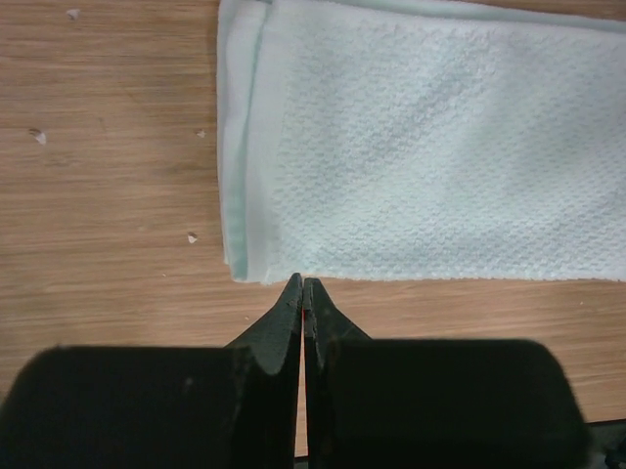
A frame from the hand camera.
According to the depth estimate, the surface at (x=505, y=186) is 18.3 centimeters from the camera.
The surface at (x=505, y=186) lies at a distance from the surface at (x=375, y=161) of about 6.8 centimeters.
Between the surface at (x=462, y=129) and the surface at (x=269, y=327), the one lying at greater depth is the surface at (x=462, y=129).
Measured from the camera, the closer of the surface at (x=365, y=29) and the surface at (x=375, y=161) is the surface at (x=365, y=29).
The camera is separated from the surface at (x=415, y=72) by 15.1 centimeters.
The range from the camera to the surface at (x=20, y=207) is 17.4 centimeters.
